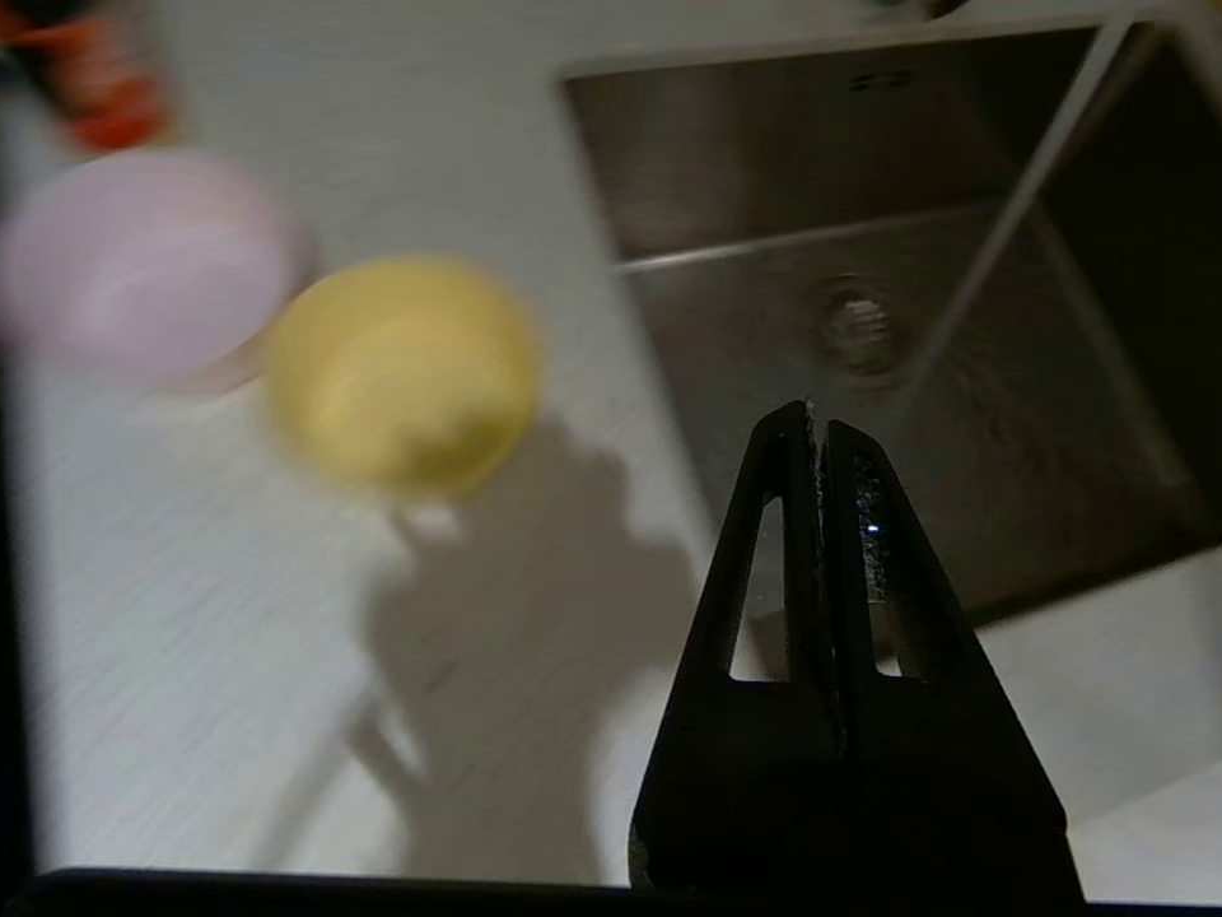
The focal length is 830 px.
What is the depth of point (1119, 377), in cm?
76.8
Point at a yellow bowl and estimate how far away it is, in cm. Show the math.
Location: (401, 354)
Edge pixels: (267, 377), (539, 377)
Size in the image = 539 - 267 = 272 px
Actual size ~ 13.0 cm
Distance from the camera = focal length * actual size / size in the image = 830 * 13.0 / 272 = 39.7 cm
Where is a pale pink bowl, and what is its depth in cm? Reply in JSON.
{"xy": [135, 271], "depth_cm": 41.2}
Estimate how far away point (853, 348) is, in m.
0.726
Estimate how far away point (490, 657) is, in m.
0.376
